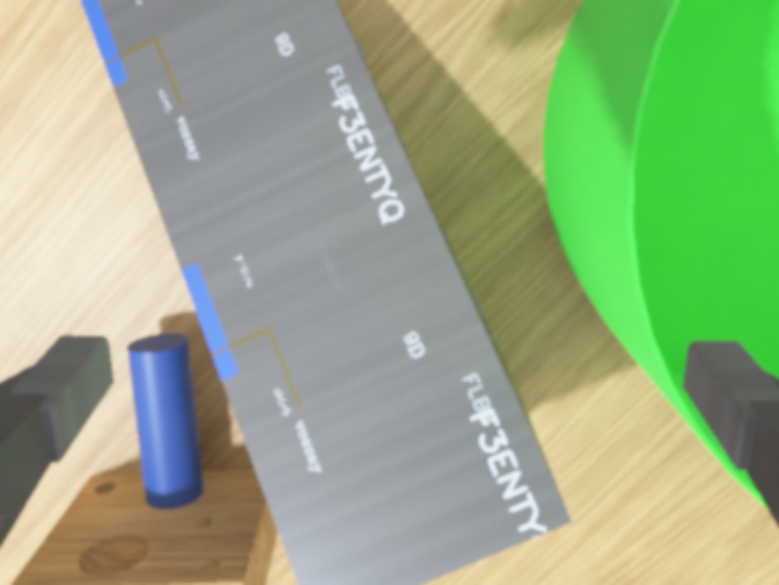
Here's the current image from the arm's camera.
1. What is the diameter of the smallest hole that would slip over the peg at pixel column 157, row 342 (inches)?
0.8 inches
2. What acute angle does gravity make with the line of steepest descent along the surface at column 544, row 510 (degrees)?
68°
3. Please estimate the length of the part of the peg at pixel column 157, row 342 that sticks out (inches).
2.2 inches
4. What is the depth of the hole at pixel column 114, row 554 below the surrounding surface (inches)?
0.3 inches
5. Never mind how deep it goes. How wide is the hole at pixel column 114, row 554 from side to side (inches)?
0.8 inches
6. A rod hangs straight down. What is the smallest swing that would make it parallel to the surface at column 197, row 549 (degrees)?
0°
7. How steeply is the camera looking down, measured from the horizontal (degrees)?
74°
